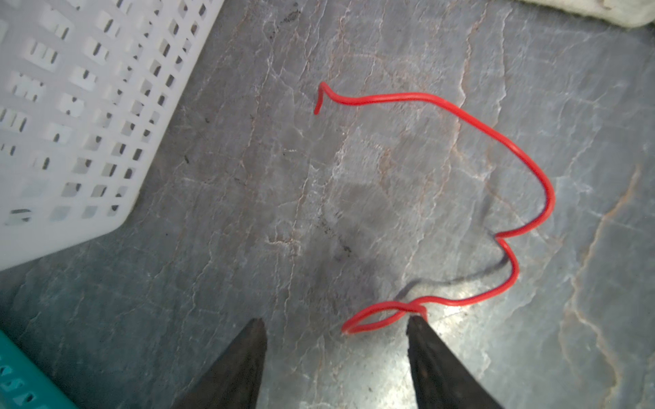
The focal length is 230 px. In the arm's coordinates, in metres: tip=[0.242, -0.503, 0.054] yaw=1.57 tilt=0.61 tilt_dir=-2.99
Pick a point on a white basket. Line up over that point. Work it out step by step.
White basket: pixel (99, 61)
Where the gripper would land: (336, 307)
Offset right in the picture ~ -0.085 m
Offset up in the picture ~ 0.098 m
Picture right, in the arm's axes = (cos(yaw), sin(yaw)) = (cos(1.57), sin(1.57)) = (0.001, 1.000)
Picture up, in the arm's axes = (-sin(yaw), cos(yaw)) = (-1.000, 0.001)
Move = offset right * picture right + offset up * picture up = -0.085 * (0.001, 1.000) + 0.098 * (-1.000, 0.001) = (-0.098, -0.085) m
New position = tip + move = (0.242, -0.503) + (-0.098, -0.085) = (0.144, -0.588) m
Distance to move = sqrt((-0.098)**2 + (-0.085)**2) = 0.130 m
Lined up already (within 0.02 m)? 0.130 >= 0.02, so no
